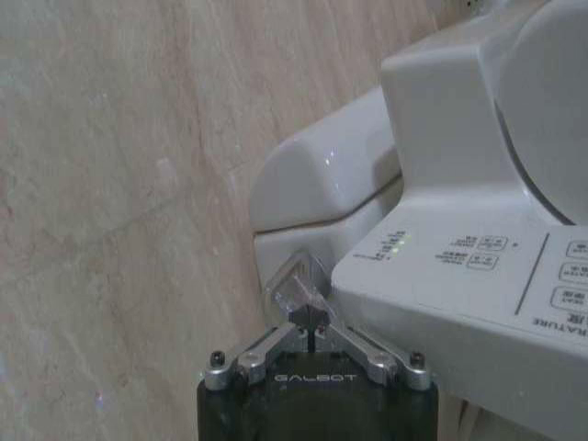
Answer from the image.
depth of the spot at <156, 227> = 321 mm.
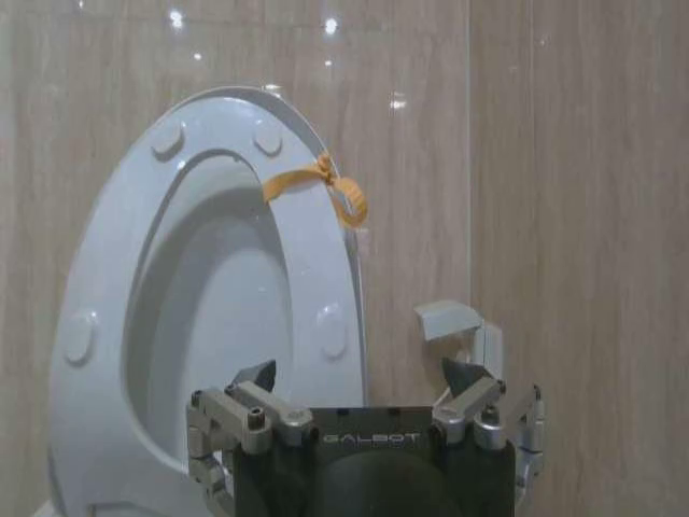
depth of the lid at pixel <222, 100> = 446 mm.
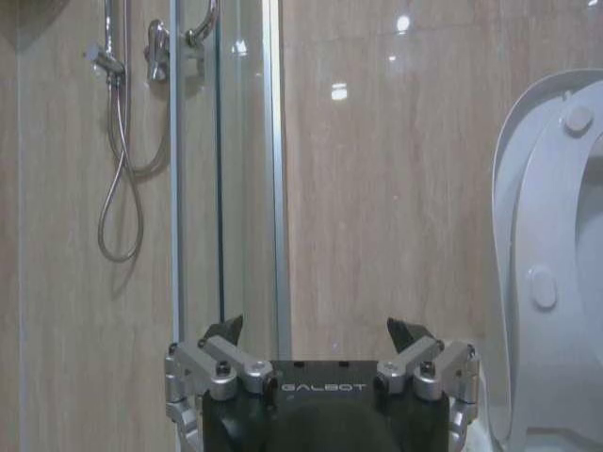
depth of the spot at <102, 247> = 837 mm.
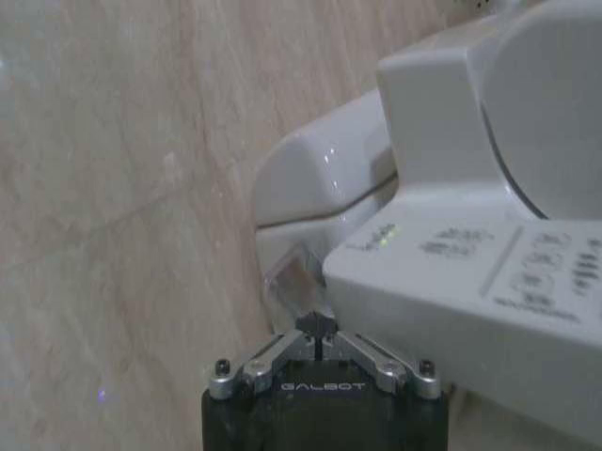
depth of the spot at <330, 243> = 270 mm.
